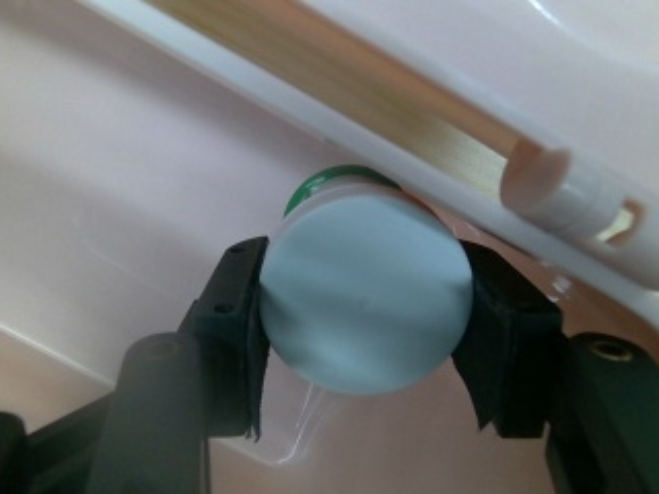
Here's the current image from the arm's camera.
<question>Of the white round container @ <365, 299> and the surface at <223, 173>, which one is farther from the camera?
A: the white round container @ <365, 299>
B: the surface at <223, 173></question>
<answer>B: the surface at <223, 173></answer>
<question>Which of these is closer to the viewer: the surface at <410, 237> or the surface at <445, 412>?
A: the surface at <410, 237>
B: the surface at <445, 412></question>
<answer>A: the surface at <410, 237></answer>
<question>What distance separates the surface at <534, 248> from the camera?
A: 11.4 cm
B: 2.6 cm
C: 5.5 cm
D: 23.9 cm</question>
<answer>C: 5.5 cm</answer>
